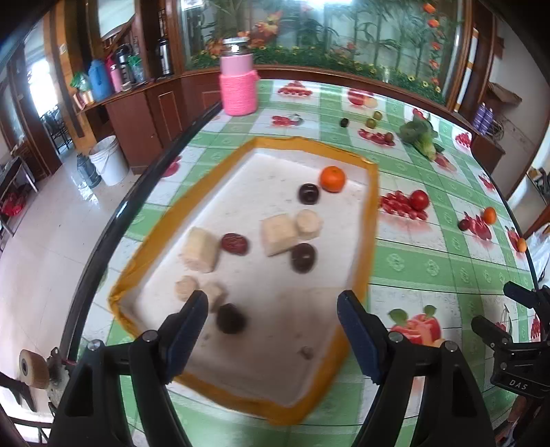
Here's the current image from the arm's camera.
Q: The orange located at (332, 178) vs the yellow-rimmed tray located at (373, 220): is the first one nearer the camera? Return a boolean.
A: false
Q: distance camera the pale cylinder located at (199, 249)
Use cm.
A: ~18.2 cm
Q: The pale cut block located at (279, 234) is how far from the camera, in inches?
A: ~7.6 in
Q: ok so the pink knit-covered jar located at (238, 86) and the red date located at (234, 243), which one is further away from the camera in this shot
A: the pink knit-covered jar
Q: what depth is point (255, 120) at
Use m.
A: ~0.397 m
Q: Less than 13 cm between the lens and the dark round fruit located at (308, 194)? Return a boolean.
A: false
